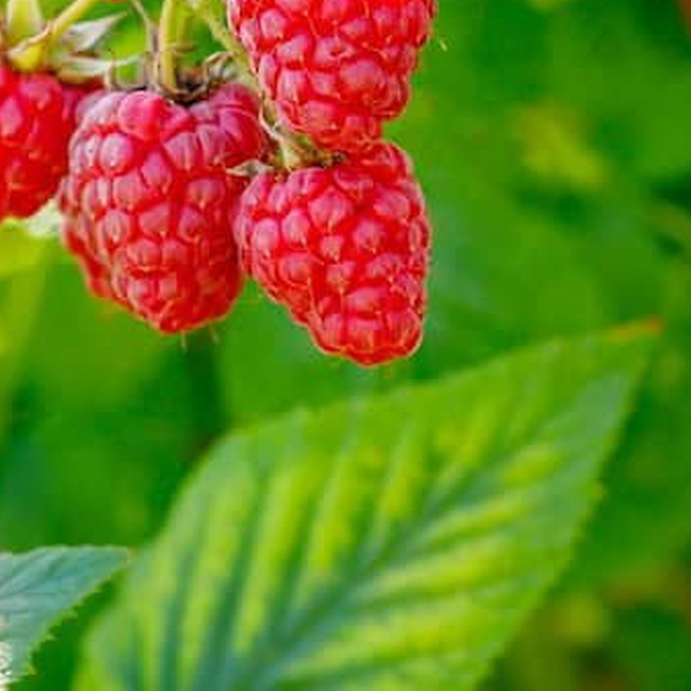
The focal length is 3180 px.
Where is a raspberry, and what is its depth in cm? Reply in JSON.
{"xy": [331, 15], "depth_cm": 25.9}
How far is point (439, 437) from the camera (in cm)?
34.1
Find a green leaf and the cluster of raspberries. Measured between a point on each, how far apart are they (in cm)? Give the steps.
Green leaf: at (374, 532), depth ≈ 34.0 cm
Cluster of raspberries: at (210, 136), depth ≈ 27.9 cm
Difference in the image plane ≈ 4.7 cm
Depth difference = 34.0 − 27.9 = 6.1 cm
Distance = √(difference in the image plane² + depth difference²) = √(4.7² + 6.1²) = 7.7 cm
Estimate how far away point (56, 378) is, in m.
0.428
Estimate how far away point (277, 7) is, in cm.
25.9
